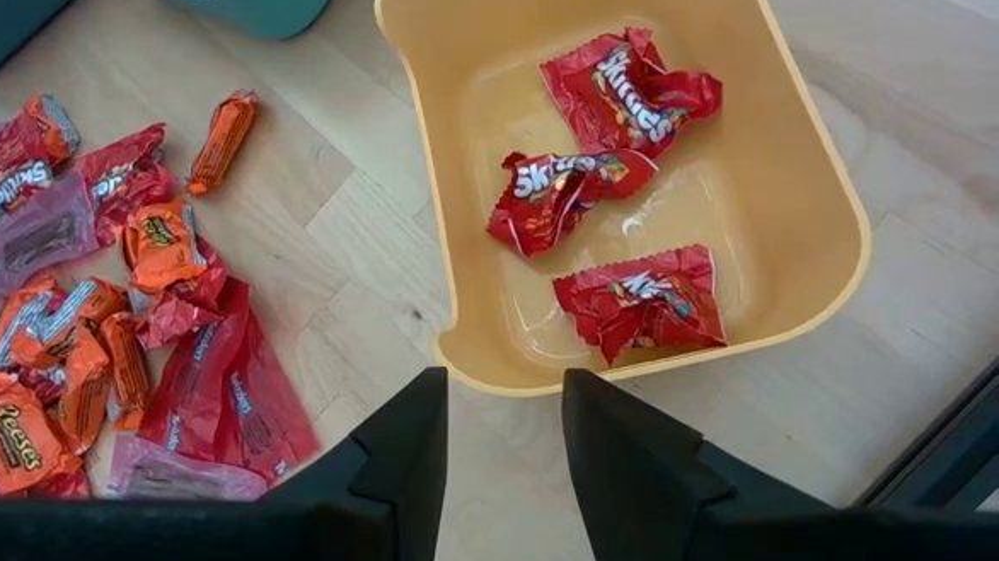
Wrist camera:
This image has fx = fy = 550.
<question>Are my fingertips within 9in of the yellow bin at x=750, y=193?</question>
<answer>Yes.</answer>
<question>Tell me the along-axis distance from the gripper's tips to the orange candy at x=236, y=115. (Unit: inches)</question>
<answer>~10.3in.</answer>
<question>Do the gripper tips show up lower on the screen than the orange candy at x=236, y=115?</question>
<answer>Yes.</answer>
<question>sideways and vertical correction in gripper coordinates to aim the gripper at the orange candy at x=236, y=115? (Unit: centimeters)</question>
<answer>14.9cm left / 3.9cm up.</answer>
